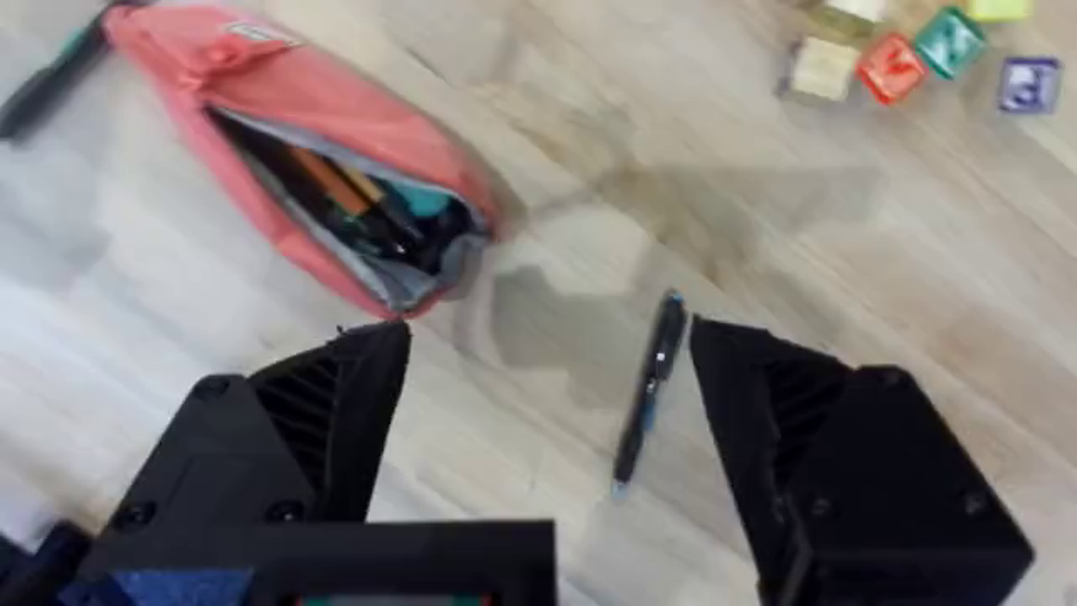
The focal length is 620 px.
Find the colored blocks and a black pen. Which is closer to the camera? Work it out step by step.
Colored blocks: at (892, 59), depth ≈ 33.6 cm
Black pen: at (652, 386), depth ≈ 39.9 cm
Comparison: 33.6 < 39.9
Closer: colored blocks
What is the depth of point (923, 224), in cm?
37.9
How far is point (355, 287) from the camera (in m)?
0.318
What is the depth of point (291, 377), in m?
0.151
